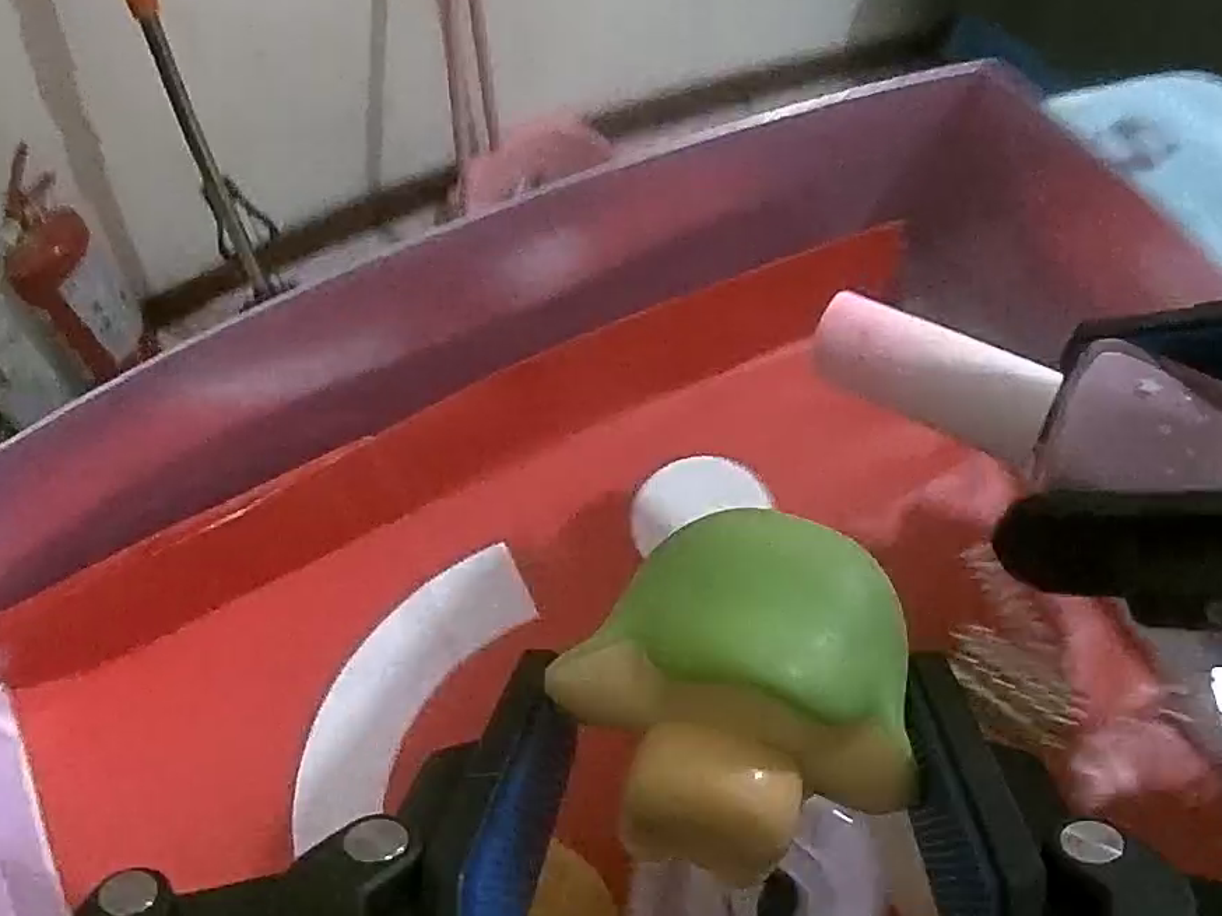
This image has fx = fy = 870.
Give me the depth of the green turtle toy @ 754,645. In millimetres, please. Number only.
92
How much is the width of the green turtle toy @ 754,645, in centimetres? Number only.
3.5
